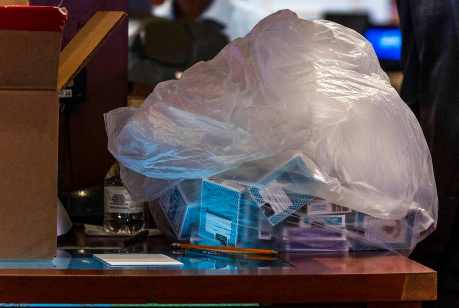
Which of the crumpled plastic bag at pixel x=284, y=117 or the plastic water bottle is the shorter distance from the camera? Looks like the crumpled plastic bag.
I'm curious how wide the plastic water bottle is. Measure in metres. Looks like 0.07 meters.
Please give distance of the crumpled plastic bag at pixel x=284, y=117 from the plastic water bottle at pixel x=120, y=206. Measure in metres. 0.38 meters or so.
